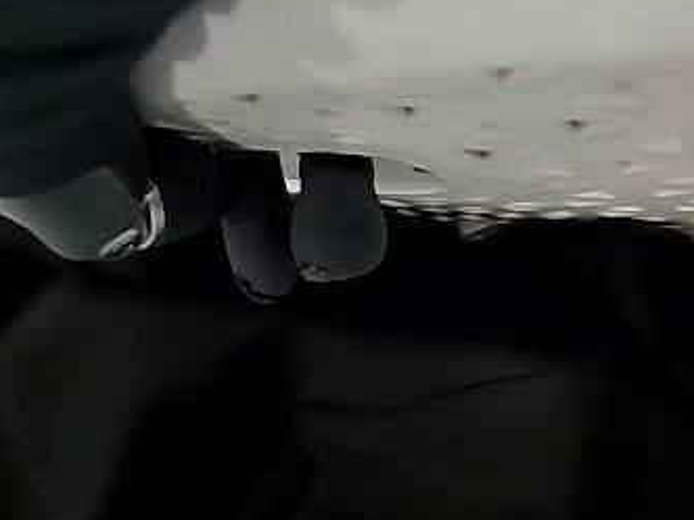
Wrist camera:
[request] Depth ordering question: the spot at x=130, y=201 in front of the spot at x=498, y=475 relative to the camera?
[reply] yes
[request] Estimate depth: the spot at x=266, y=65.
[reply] That's 7.8 centimeters.
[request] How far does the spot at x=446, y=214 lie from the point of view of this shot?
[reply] Its depth is about 17.3 centimeters.
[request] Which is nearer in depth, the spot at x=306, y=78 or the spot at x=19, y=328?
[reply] The spot at x=306, y=78 is closer.
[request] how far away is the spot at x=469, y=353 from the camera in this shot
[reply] 18.9 centimeters from the camera.
